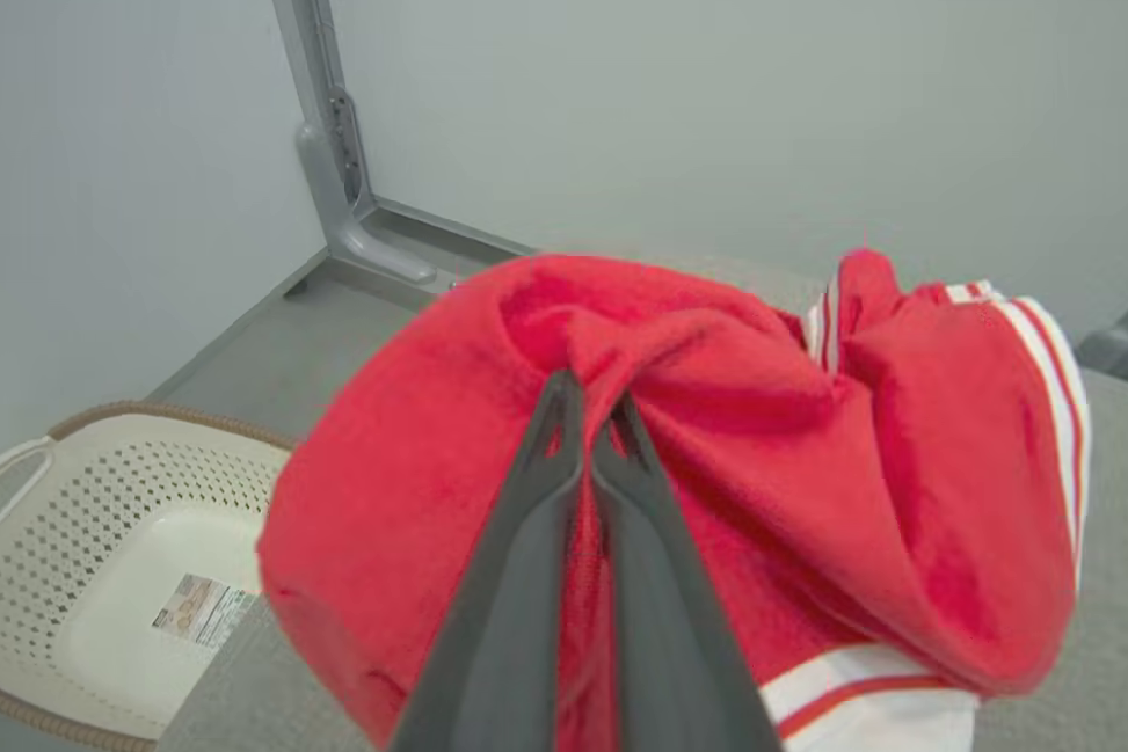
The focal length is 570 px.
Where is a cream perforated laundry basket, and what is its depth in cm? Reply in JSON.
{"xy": [74, 610], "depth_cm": 49.1}
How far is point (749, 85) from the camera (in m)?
0.562
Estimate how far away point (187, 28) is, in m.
0.482
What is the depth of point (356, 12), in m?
0.677
